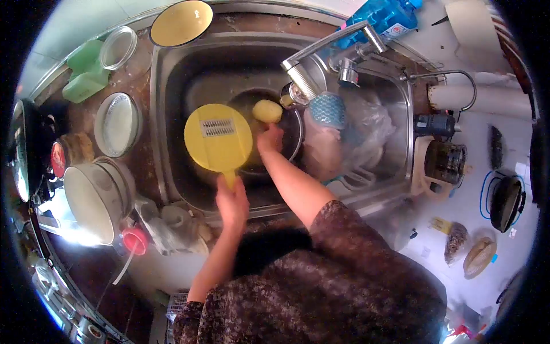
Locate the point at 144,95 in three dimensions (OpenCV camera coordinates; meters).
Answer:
(-0.277, -0.143, 0.277)

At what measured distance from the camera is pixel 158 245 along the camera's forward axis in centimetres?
29.4

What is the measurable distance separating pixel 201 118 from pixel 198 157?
0.091 metres

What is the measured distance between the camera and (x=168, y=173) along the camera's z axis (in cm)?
32.2

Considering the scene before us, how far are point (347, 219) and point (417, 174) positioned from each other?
506 millimetres

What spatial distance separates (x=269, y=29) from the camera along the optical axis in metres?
0.324

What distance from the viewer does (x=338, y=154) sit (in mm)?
424

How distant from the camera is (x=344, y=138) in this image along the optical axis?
0.498 meters

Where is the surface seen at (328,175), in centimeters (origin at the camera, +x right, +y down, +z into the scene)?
(13.5, 2.9, 43.3)

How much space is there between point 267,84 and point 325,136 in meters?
0.217

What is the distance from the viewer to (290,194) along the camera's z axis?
0.349 metres

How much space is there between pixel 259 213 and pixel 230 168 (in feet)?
0.407

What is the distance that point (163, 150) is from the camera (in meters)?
0.312

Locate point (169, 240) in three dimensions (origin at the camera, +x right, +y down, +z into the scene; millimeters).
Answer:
(-220, 161, 294)

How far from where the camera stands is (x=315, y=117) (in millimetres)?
418

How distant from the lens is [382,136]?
1.525 feet
